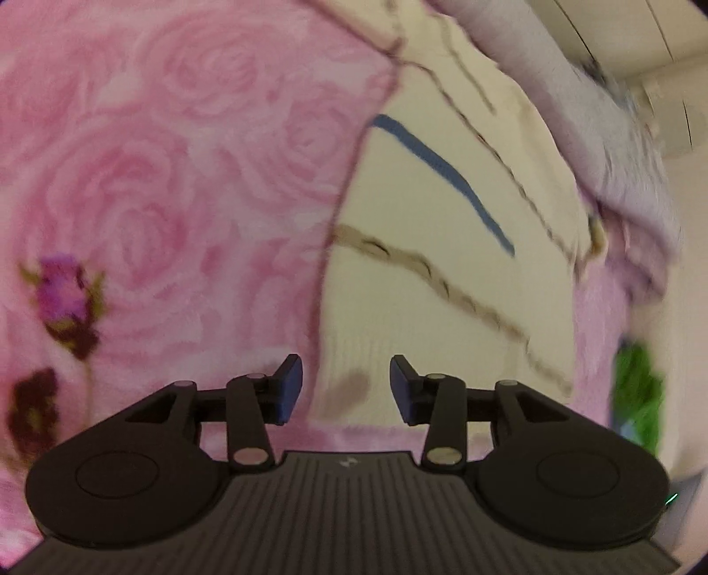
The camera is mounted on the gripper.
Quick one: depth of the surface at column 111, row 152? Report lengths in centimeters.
Depth: 13.3 cm.

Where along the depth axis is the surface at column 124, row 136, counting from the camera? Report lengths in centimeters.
Approximately 13.9 cm.

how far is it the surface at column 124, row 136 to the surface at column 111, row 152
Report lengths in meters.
That's roughly 0.013 m.

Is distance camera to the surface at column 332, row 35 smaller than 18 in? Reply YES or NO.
YES.

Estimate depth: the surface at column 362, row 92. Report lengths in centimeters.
Approximately 25.2 cm.

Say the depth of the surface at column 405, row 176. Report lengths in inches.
9.5 in.

